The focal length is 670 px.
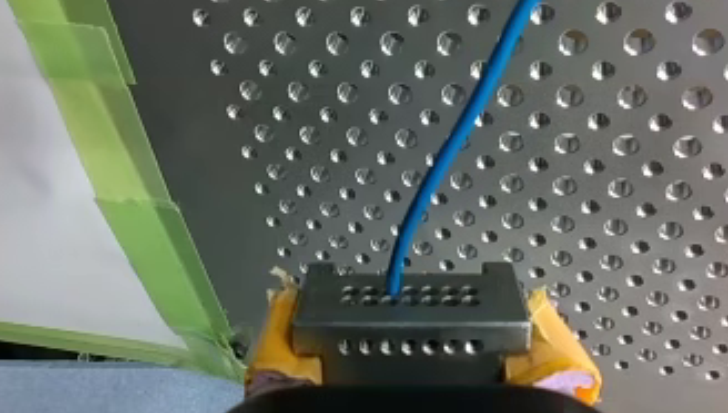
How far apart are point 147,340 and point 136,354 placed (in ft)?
0.074

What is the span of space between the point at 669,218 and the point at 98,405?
15.65 inches

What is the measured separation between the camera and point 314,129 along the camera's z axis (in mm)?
270

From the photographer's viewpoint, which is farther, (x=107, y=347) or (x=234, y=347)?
(x=107, y=347)

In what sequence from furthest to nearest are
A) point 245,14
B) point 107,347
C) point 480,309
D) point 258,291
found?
point 107,347 > point 258,291 > point 245,14 > point 480,309

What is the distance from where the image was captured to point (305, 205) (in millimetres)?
299

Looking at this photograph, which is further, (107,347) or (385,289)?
(107,347)

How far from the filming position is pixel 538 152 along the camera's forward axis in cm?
24.7

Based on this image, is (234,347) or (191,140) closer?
(191,140)

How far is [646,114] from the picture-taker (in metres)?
0.224

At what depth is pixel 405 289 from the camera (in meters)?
0.115

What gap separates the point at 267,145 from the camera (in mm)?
281

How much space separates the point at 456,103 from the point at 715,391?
0.648 feet

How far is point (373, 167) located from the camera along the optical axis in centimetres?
27.3

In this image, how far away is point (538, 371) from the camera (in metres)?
0.105

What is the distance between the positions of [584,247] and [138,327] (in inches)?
10.91

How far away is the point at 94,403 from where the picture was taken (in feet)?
1.554

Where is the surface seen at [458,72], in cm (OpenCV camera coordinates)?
(3.3, -4.7, 23.3)

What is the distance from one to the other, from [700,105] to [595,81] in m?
0.035

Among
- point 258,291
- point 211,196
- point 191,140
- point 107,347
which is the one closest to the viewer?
point 191,140

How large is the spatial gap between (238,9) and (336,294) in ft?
0.516

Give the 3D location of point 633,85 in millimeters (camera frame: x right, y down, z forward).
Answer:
(89, -40, 219)

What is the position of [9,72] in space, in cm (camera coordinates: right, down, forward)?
(-15.0, -5.7, 29.5)
